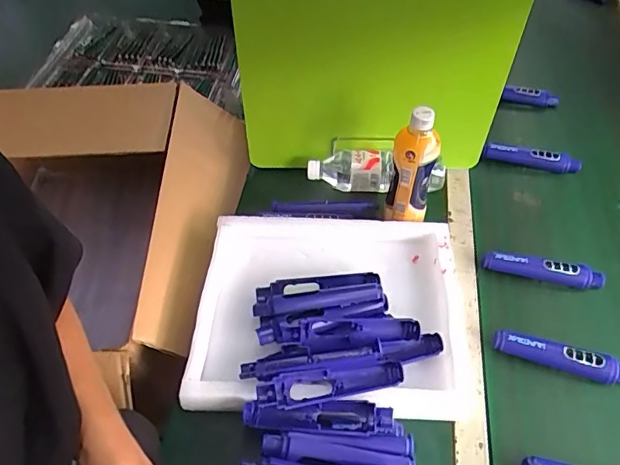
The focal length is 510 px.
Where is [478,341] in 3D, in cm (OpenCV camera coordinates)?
(23.7, 15.3, 71.2)

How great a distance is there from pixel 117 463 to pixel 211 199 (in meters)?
0.61

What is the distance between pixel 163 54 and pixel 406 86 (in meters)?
1.00

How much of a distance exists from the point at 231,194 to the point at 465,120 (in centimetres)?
43.6

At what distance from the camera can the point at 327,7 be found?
569 mm

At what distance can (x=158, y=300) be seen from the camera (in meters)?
0.72

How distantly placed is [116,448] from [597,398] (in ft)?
1.95

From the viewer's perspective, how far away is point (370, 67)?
68.4 cm

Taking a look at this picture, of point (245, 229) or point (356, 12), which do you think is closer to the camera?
point (356, 12)

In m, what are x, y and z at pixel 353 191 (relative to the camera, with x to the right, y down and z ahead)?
(0.078, -0.072, 0.899)

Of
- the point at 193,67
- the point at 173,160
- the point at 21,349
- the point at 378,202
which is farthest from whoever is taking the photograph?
the point at 193,67

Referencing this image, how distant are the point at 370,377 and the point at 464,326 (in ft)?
0.54

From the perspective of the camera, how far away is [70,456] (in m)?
0.35

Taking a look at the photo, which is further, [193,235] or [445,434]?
[193,235]

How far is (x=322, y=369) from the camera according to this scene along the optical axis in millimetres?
619

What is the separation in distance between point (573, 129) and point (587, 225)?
0.849 ft

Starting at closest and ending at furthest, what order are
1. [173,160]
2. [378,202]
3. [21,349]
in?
[21,349], [378,202], [173,160]

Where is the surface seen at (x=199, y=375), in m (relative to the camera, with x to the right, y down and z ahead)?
(-0.139, 0.179, 0.636)

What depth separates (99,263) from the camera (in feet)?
3.53

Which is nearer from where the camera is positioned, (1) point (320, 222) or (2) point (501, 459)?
(2) point (501, 459)

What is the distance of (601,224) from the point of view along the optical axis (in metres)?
0.84

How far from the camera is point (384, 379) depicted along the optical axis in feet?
2.03

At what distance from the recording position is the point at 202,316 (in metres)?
0.69
